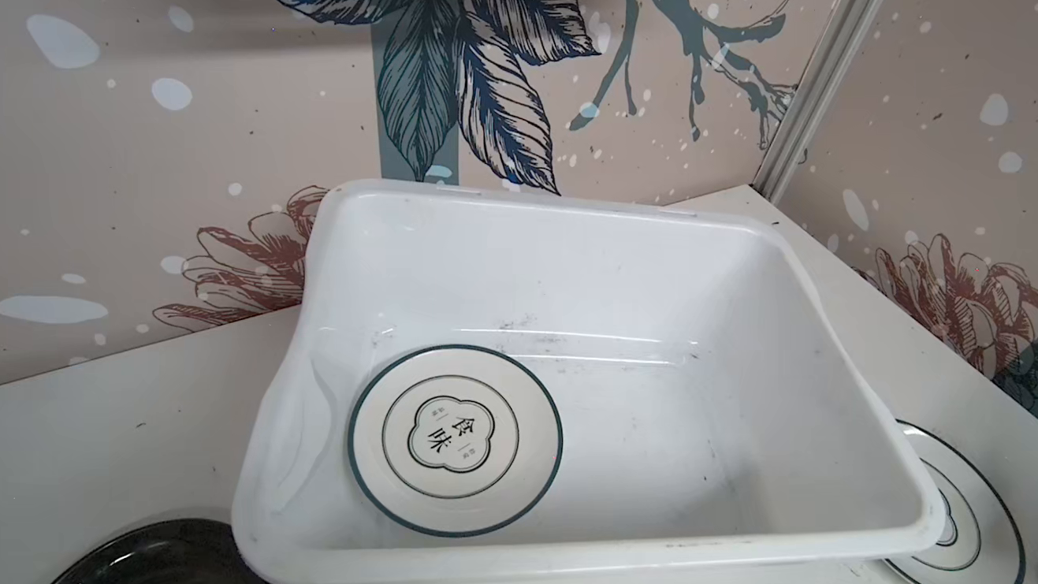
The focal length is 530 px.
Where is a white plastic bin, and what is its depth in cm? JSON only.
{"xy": [738, 456], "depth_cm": 51.4}
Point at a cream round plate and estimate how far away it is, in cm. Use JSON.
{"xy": [455, 430], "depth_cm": 47.2}
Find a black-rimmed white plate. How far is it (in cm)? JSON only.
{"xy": [969, 568], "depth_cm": 48.8}
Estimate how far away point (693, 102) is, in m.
0.715
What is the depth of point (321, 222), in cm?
40.7
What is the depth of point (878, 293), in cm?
74.8
